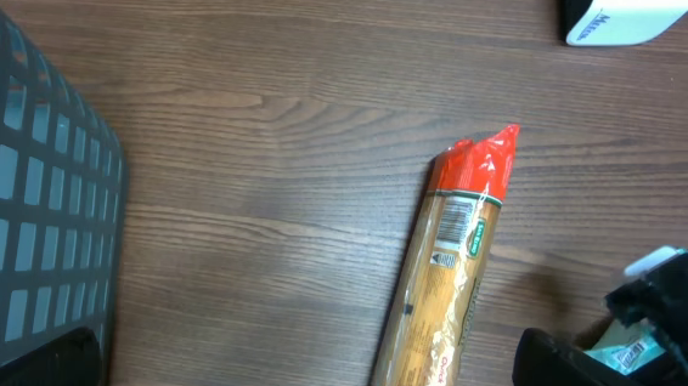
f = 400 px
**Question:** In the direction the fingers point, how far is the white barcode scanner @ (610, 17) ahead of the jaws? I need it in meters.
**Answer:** 0.324

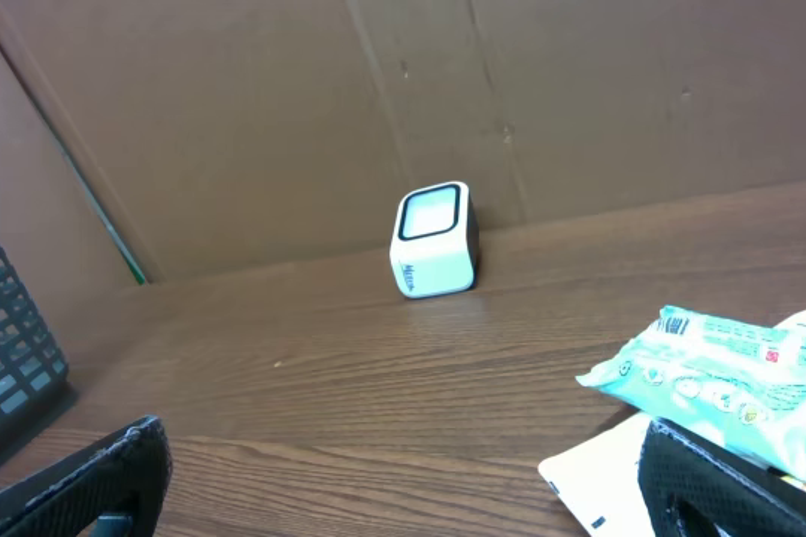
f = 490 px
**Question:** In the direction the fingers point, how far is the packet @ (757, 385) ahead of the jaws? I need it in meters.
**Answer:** 0.115

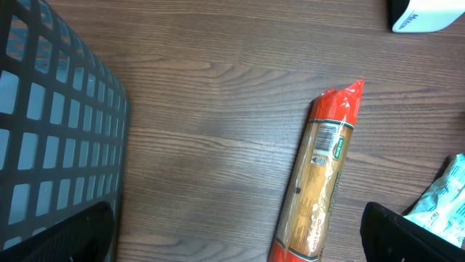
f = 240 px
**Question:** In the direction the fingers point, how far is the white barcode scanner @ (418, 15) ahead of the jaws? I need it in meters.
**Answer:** 0.324

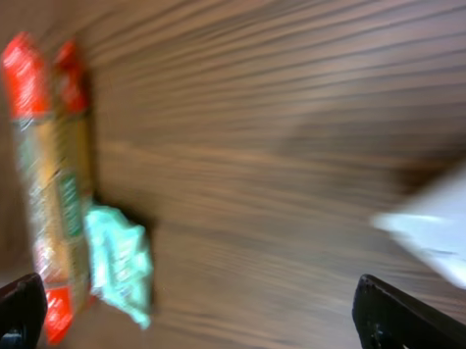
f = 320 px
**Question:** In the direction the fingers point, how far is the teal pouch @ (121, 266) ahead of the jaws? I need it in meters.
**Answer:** 0.179

